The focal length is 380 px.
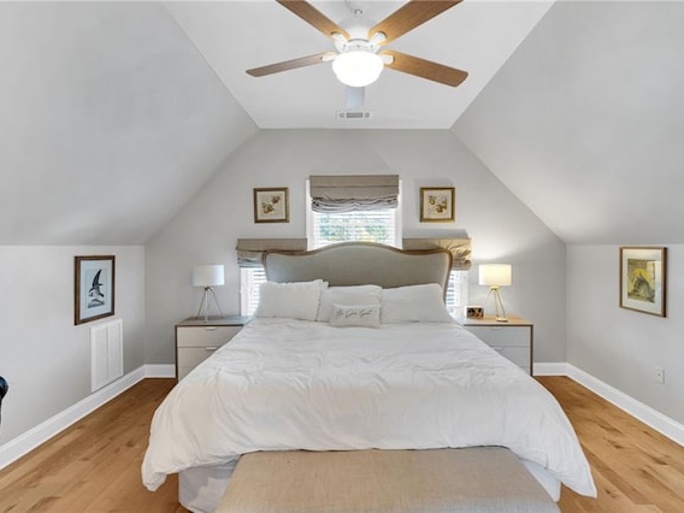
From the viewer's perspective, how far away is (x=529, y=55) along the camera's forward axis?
250cm

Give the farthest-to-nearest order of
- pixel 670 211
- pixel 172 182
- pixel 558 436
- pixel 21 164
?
pixel 172 182
pixel 670 211
pixel 21 164
pixel 558 436

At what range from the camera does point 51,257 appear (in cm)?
299

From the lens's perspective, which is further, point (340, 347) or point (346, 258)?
point (346, 258)

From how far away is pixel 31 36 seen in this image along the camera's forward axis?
1.72 metres

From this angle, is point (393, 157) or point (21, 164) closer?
point (21, 164)

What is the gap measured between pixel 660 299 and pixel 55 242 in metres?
4.70

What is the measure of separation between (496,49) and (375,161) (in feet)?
6.04

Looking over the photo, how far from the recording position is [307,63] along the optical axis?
210 centimetres

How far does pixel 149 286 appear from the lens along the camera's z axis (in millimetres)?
4296

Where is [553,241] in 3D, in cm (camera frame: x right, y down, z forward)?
(235, -17, 419)

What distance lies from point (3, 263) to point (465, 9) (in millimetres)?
3275

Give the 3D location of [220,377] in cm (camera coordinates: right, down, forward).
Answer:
(-64, 64, 205)

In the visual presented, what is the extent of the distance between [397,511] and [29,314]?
2830 mm

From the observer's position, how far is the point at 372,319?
3.28 meters

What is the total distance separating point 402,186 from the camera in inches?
167

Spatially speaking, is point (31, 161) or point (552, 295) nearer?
point (31, 161)

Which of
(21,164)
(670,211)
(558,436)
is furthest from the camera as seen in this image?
(670,211)

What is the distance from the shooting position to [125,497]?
223 cm

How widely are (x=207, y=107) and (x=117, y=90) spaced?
0.91 m

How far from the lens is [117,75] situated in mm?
2204

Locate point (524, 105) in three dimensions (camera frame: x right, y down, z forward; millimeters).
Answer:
(1401, -1158, 2903)

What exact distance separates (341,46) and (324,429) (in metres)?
1.85
